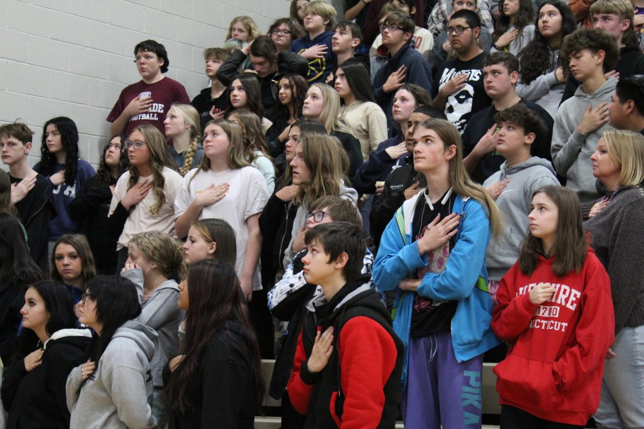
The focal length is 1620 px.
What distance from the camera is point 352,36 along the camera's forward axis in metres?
14.7

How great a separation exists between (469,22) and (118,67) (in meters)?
4.24

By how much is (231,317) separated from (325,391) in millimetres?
945

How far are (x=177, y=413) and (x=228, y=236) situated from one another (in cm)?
183

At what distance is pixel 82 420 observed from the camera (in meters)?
7.33

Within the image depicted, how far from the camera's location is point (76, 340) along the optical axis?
326 inches

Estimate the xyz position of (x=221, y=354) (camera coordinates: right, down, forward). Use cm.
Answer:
(-42, 58, 672)

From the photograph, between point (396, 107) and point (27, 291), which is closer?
point (27, 291)

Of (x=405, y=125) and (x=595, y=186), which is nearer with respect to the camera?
(x=595, y=186)

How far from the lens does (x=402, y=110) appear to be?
35.4ft

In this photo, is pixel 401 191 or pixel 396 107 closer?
pixel 401 191

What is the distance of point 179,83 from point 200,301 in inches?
331

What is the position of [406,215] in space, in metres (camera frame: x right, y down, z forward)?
(0.39, 0.00, 7.41)

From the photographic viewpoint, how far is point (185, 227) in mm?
10141

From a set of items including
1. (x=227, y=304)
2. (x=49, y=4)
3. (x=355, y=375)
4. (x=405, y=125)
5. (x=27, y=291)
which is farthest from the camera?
(x=49, y=4)

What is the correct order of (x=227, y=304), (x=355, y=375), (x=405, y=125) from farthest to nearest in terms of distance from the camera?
(x=405, y=125)
(x=227, y=304)
(x=355, y=375)

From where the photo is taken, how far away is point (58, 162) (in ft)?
44.5

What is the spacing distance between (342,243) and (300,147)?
8.14 feet

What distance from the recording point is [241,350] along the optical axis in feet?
22.4

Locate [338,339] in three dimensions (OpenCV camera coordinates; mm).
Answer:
(63, 482, 6227)

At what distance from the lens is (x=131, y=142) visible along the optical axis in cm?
1124

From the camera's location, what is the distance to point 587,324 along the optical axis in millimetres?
6301

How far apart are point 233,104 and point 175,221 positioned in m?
2.87
